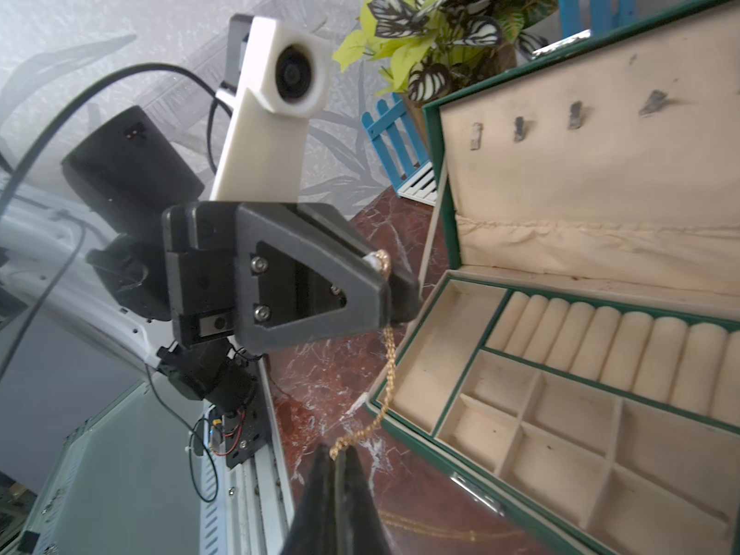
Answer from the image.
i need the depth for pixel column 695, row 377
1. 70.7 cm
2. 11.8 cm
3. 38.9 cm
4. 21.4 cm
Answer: 4
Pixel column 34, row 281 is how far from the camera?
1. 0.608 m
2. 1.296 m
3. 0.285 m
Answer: 3
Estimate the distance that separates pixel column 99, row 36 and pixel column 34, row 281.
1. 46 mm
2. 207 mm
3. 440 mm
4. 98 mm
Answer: 3
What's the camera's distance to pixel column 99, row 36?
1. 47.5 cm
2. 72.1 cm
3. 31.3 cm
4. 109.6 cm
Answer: 1
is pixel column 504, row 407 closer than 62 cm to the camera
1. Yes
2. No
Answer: 1
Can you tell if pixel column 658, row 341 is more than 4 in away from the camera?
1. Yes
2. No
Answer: 1
